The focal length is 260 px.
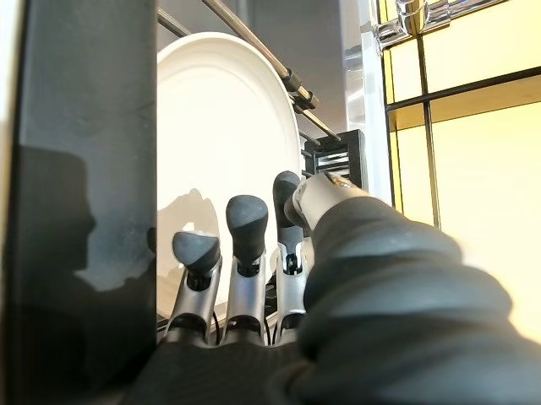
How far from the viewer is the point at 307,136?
385mm

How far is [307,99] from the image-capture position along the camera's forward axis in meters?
0.264

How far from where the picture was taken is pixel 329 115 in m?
0.409

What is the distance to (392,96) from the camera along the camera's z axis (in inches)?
19.81

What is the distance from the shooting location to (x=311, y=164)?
15.71 inches

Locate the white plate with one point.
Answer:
[220, 135]

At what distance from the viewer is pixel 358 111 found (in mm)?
401

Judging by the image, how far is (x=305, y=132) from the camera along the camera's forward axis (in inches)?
15.08

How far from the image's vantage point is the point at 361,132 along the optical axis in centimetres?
37.8

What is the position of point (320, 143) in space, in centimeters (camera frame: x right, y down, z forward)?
(8.1, -9.8, 39.8)

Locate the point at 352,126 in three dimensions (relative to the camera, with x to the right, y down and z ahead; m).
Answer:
(0.129, -0.125, 0.398)
